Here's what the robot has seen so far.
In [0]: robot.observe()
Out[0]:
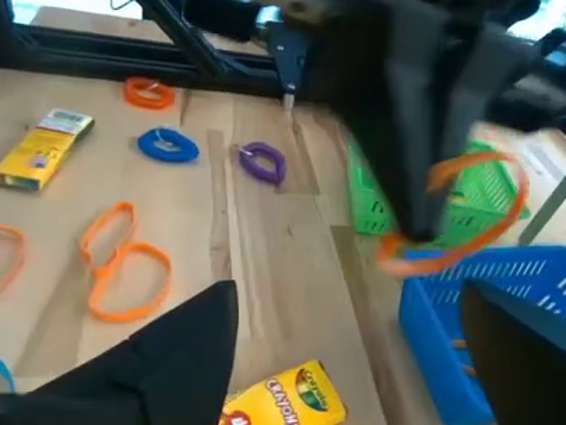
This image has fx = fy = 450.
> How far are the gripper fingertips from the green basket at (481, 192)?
37.7 centimetres
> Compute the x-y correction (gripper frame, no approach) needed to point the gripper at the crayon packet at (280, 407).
left by 3.1 centimetres; down by 13.6 centimetres
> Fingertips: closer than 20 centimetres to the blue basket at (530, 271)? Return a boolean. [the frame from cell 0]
false
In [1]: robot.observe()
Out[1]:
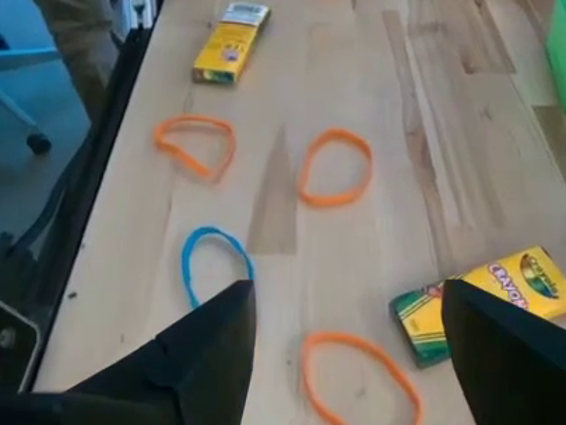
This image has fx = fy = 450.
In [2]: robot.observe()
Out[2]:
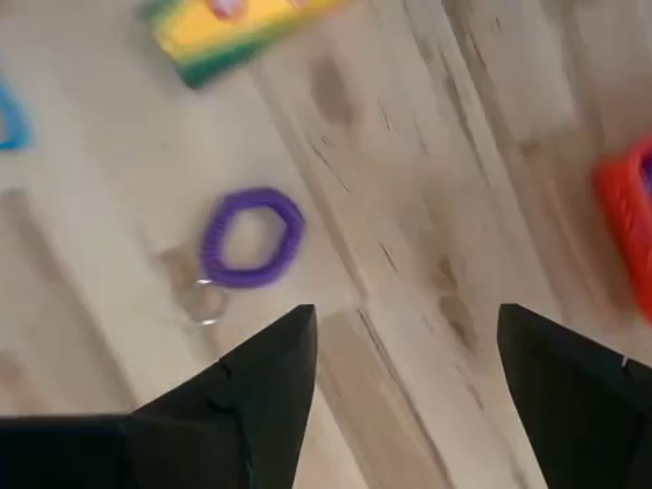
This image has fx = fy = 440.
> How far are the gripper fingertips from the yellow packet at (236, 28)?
15.9 centimetres
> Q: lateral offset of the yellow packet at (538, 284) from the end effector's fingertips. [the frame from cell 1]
right by 11.2 centimetres
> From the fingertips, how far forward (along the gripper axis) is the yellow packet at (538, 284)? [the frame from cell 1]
12.3 centimetres
